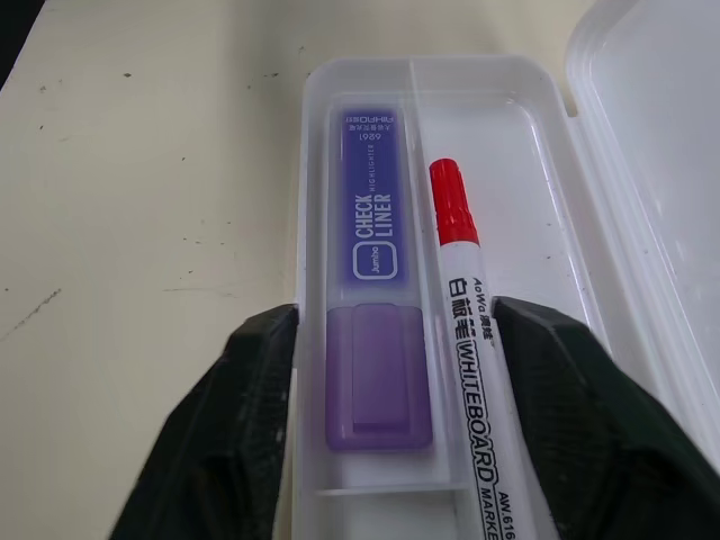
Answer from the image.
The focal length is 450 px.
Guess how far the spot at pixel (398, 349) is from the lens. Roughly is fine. ~0.11 m
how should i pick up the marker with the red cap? grip it gently across the middle of its barrel and lift it straight up out of the case.
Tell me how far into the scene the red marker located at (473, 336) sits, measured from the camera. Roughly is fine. ~0.11 m
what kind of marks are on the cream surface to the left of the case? small dark specks and scratches
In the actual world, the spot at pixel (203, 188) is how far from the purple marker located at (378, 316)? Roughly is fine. ~0.08 m
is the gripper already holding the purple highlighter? no, it's lying in the case
